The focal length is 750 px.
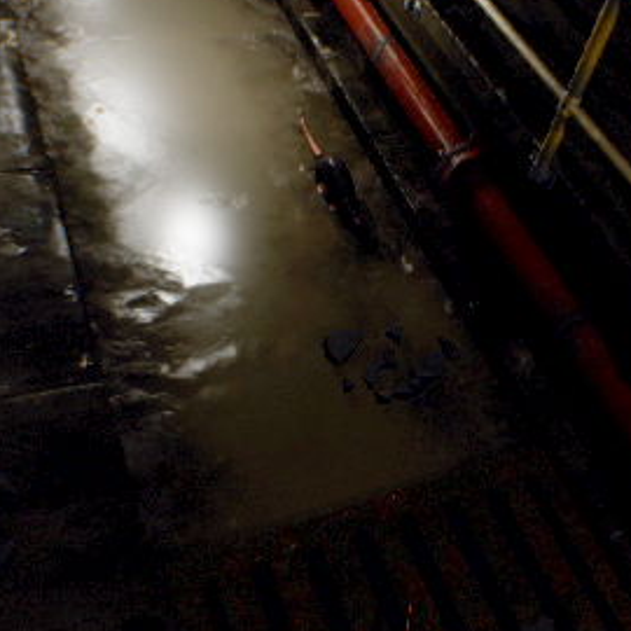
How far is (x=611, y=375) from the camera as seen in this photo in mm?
2813

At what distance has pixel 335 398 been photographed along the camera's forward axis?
127 inches

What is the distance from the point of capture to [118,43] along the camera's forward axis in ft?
15.4

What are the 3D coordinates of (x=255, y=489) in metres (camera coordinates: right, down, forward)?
(-0.22, 0.68, 2.92)

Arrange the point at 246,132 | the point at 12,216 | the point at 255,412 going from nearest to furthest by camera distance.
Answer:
the point at 255,412 → the point at 12,216 → the point at 246,132

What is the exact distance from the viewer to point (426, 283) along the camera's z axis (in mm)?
3738

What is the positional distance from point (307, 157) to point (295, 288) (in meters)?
0.98

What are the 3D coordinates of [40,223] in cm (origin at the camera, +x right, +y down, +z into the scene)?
(-119, -40, 350)

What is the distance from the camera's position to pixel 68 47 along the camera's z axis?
4.58 metres

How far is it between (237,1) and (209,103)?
3.86ft

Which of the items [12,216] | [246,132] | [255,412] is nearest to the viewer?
[255,412]

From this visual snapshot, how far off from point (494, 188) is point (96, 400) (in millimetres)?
1956

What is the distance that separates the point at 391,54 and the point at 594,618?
9.74ft

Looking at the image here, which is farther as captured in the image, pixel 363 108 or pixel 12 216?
pixel 363 108

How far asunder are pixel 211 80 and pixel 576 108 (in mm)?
2558

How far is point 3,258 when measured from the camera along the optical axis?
10.9ft

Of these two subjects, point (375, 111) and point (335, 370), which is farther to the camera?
point (375, 111)

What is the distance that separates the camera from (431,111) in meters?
3.78

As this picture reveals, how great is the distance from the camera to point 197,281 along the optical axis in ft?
11.7

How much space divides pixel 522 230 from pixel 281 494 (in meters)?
1.55

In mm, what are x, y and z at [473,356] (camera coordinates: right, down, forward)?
(760, 196, 3473)

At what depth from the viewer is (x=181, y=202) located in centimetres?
389

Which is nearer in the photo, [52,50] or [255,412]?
[255,412]
